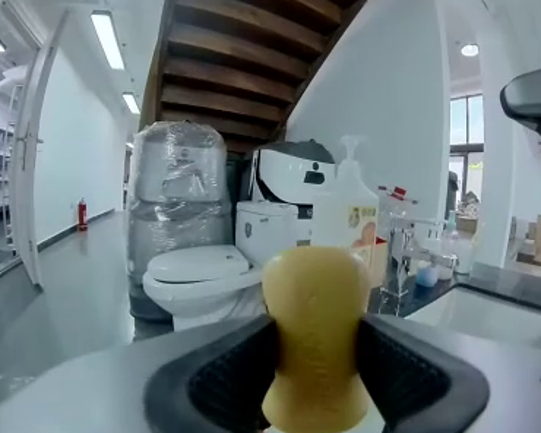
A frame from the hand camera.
Is the distance from the camera to the soap located at (318, 334) smaller than the distance from the camera to the surface at (171, 69)? (Y/N) Answer: Y.
How distant is the surface at (503, 258) from the soap located at (318, 334)? Tell me briefly. Answer: approx 204.8 cm
Estimate how far from the lens the surface at (161, 283) is. Answer in a sentence. Answer: It's roughly 82.8 cm from the lens.
Which object, the surface at (310, 87) or the surface at (417, 142), has more distance to the camera? Answer in a sentence. Answer: The surface at (310, 87) is more distant.
Find the depth of the surface at (503, 258). Answer in a sentence. Answer: It's roughly 111.1 cm from the lens.
Camera-to-surface at (277, 177) range? Tell me briefly. Answer: Approximately 134.5 cm.
Camera distance of the surface at (515, 166)? Answer in a sentence. Answer: I'd say 102.6 cm.
